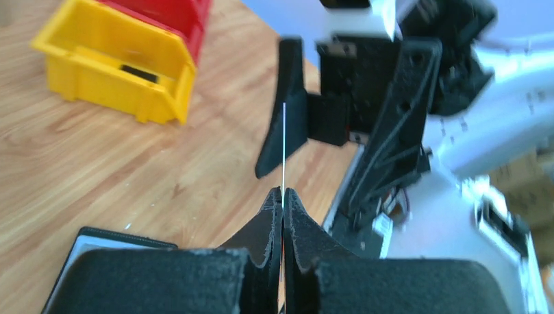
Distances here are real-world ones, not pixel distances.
[request] how far apart the spot at pixel (x=41, y=181) and the spot at pixel (x=422, y=243)
Roughly is fine. Tell me briefly.
[reply] Around 623 mm.
[request] what is distance of the spot at pixel (x=442, y=174) to the camera
Roughly is fine. Tell me briefly.
[reply] 777 mm from the camera.
[request] Determine whether the spot at pixel (x=422, y=243) is located at a distance greater than 1000 mm from the camera.
[reply] Nope.
[request] Given the spot at pixel (x=41, y=181) and the spot at pixel (x=268, y=63), return the one farther from the camera. Tell me briefly.
[reply] The spot at pixel (x=268, y=63) sits farther back.
[request] Give me the depth of the spot at pixel (x=216, y=8). Roughly is fine. Tell me briefly.
[reply] Close to 676 mm.
[request] What is the depth value of the spot at pixel (x=66, y=226)? Roughly is fine. Tell me briefly.
[reply] The camera is 315 mm from the spot at pixel (x=66, y=226).
[request] How far is the spot at pixel (x=420, y=121) from where the picture was taken? Roughly is fine. Tell me briefly.
[reply] Close to 209 mm.
